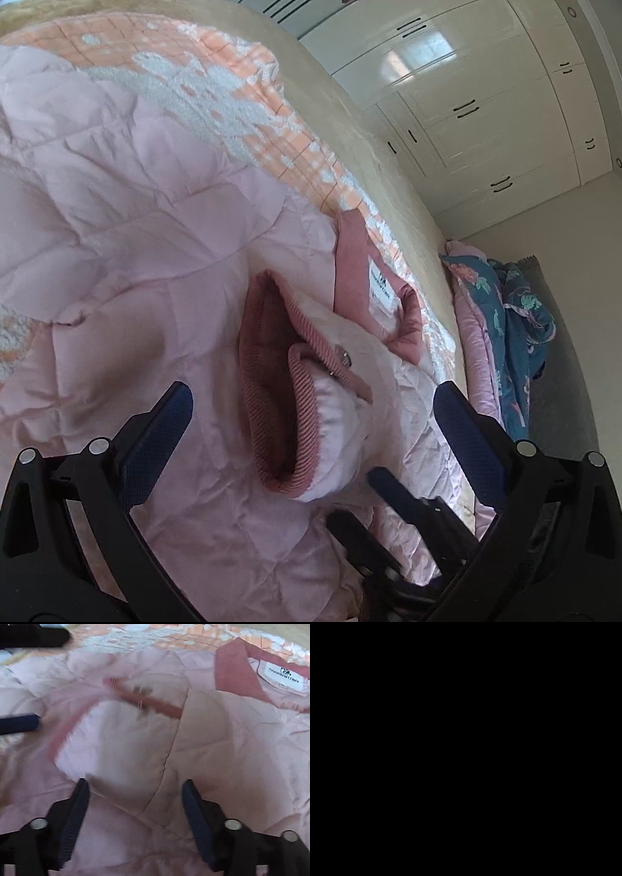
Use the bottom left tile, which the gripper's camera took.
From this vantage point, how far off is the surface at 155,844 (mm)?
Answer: 138 mm
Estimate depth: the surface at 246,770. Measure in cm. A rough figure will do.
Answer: 13 cm
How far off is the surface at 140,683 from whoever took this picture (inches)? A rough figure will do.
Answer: 10 in
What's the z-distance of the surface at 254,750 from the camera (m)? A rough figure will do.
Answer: 0.14 m
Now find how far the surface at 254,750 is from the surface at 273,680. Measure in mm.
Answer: 189 mm
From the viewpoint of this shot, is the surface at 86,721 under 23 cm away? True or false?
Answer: True
